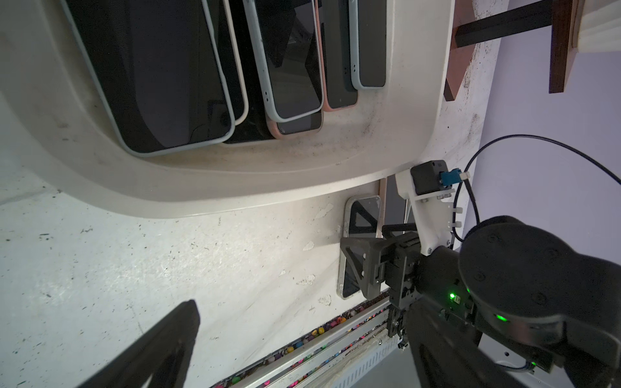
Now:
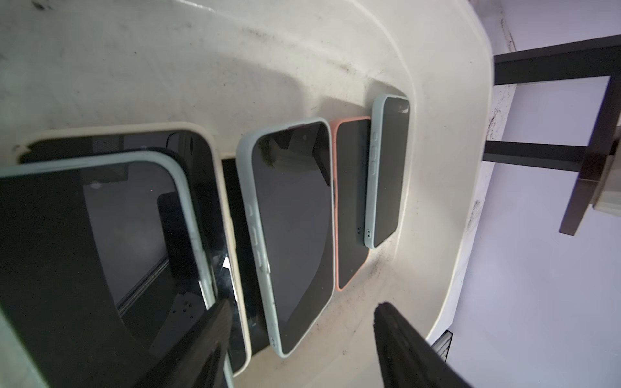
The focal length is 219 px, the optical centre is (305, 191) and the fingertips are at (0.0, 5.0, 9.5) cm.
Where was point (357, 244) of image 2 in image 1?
[345, 87]
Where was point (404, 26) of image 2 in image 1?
out of view
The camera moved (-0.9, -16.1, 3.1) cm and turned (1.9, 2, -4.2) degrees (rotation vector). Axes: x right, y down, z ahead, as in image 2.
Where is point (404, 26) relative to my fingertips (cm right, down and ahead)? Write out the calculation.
Match in image 1: out of view, so can't triangulate
Estimated depth: about 15.9 cm
Right of the camera: about 7.2 cm
Down from the camera: about -11.2 cm
Offset = (right, down, depth) - fingertips = (7.2, -11.2, 15.9) - (0.0, 5.0, 9.5) = (7.2, -16.2, 6.4) cm
Between the fingers? no
